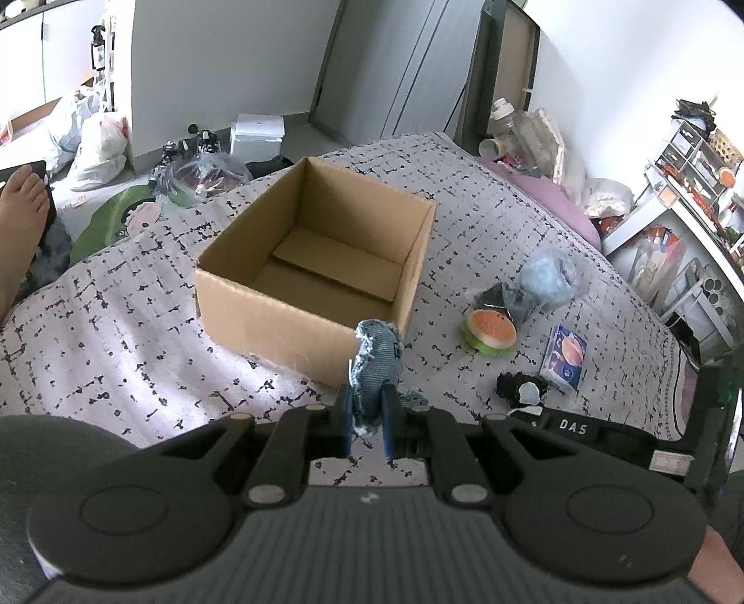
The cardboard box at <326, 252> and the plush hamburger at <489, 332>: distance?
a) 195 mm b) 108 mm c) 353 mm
a) 195 mm

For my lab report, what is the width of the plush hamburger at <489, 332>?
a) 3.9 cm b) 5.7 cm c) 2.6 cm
b) 5.7 cm

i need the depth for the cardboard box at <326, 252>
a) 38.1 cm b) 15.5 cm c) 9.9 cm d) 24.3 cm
a) 38.1 cm

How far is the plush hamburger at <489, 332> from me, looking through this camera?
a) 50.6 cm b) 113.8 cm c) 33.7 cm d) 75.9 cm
c) 33.7 cm

